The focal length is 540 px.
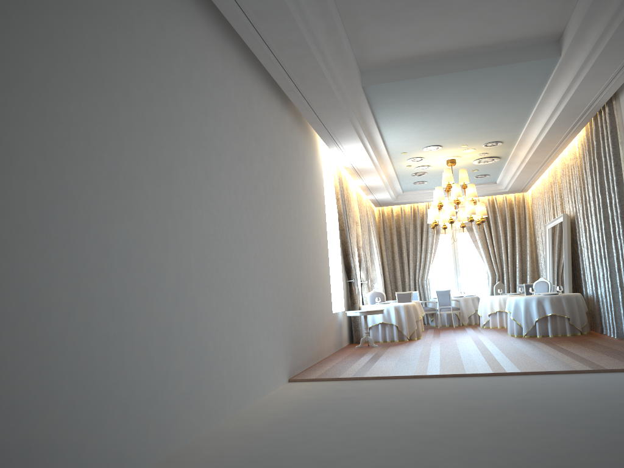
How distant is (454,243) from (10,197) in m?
16.8

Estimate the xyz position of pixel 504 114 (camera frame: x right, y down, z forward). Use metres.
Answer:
(3.68, -2.27, 10.31)

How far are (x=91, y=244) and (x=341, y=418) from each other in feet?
9.21

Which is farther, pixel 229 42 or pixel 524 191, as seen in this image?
pixel 524 191

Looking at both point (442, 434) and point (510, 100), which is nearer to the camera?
point (442, 434)

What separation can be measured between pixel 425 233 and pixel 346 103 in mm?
10324

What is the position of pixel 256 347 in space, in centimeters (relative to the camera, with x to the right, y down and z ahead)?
(-65, 132, 630)

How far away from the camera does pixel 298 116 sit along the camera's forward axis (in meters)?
9.46

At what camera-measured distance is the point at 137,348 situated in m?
3.87

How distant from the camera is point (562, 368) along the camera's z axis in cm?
685

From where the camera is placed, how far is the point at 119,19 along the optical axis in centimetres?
404

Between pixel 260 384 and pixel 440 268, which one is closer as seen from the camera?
pixel 260 384

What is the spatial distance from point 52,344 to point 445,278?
22.9 m

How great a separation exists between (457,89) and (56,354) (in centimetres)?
756

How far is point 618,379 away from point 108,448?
212 inches

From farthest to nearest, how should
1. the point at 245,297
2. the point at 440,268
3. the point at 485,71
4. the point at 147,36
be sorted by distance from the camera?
the point at 440,268
the point at 485,71
the point at 245,297
the point at 147,36

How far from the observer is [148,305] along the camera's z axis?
407 centimetres

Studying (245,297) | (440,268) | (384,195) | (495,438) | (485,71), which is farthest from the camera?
(440,268)

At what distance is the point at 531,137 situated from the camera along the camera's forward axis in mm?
11678

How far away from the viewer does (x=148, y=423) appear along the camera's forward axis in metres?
3.92

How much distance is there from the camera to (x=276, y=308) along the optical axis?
723cm

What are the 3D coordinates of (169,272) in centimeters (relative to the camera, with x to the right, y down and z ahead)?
(-117, 32, 443)

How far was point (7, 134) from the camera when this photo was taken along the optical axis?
285cm
